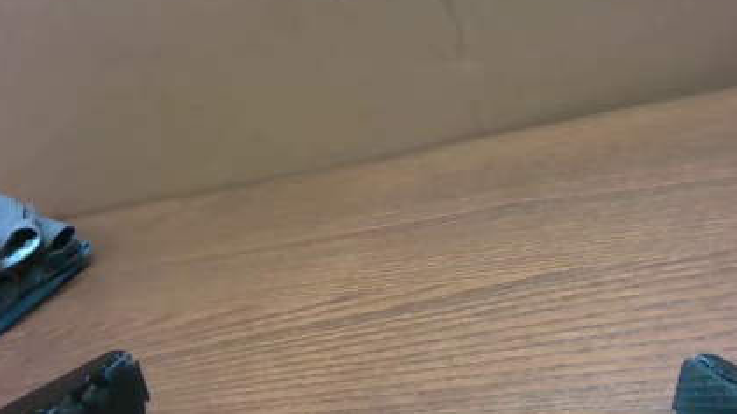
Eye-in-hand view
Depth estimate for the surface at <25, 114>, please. Approximately 79.0cm.
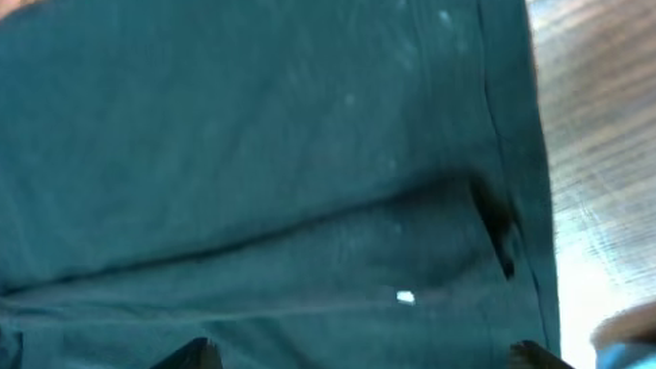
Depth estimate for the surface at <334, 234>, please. Approximately 21.0cm.
